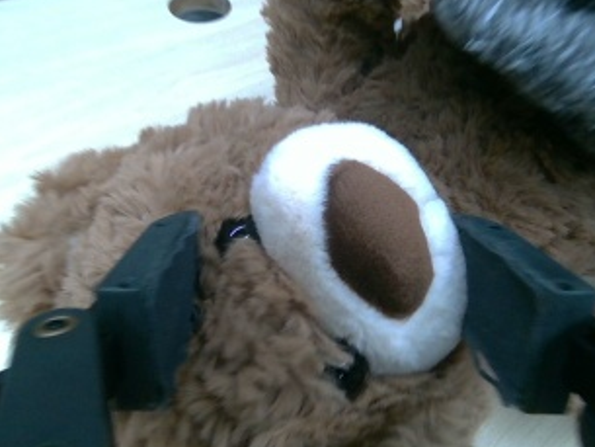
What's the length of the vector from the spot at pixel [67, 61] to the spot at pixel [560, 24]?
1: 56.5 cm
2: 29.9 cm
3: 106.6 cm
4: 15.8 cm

2

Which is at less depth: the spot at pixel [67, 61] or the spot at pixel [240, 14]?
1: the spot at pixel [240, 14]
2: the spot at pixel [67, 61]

2

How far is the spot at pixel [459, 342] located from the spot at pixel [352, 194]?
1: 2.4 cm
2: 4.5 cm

2

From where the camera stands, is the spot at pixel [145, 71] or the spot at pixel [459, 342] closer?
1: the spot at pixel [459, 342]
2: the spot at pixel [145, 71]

1

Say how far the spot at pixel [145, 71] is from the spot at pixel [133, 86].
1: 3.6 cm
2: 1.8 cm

2

